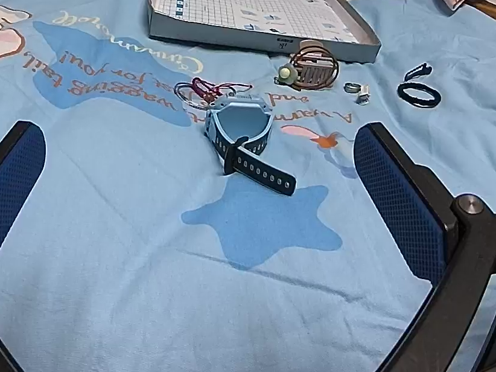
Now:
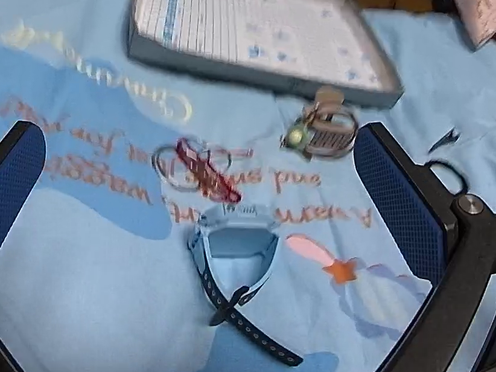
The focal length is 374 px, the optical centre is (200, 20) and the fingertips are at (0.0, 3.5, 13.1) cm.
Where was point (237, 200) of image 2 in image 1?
[237, 95]
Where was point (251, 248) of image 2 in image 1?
[252, 128]
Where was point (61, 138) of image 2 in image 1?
[104, 74]
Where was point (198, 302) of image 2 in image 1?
[215, 163]
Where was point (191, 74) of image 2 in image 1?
[201, 45]
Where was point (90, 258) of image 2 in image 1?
[131, 127]
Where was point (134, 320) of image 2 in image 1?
[165, 165]
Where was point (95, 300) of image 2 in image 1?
[136, 150]
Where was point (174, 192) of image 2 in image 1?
[192, 108]
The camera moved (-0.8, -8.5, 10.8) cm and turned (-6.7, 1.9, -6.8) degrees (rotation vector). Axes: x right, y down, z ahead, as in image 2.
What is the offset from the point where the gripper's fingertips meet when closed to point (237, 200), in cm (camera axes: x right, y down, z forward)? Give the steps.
In image 1: (237, 95)
Lens distortion: too large to triangulate
Depth ≈ 25.3 cm
Right of the camera ≈ 2.7 cm
Down from the camera ≈ 13.3 cm
From the fingertips = (right, down, depth) - fingertips = (2.7, 13.3, 25.3) - (0.0, 3.5, 13.1) = (2.7, 9.8, 12.2) cm
Between the fingers? no
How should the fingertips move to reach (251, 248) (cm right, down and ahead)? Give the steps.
In image 1: (252, 128)
Lens distortion: too large to triangulate
Depth ≈ 20.1 cm
Right of the camera ≈ 3.2 cm
Down from the camera ≈ 14.2 cm
From the fingertips = (right, down, depth) - fingertips = (3.2, 14.2, 20.1) - (0.0, 3.5, 13.1) = (3.2, 10.7, 7.0) cm
Between the fingers? no
